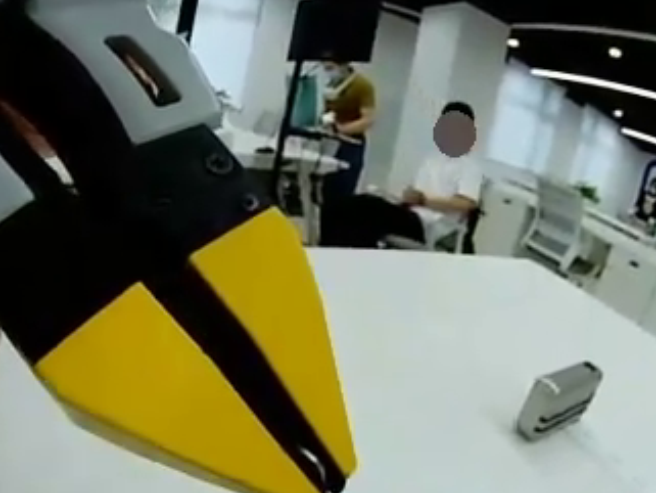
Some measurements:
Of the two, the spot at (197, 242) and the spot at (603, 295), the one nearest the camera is the spot at (197, 242).
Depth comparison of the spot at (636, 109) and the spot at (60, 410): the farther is the spot at (636, 109).
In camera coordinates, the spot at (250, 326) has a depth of 7 cm.
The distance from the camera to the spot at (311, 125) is 182 cm.
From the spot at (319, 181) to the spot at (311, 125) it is 63 cm.
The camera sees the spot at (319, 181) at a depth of 243 cm.
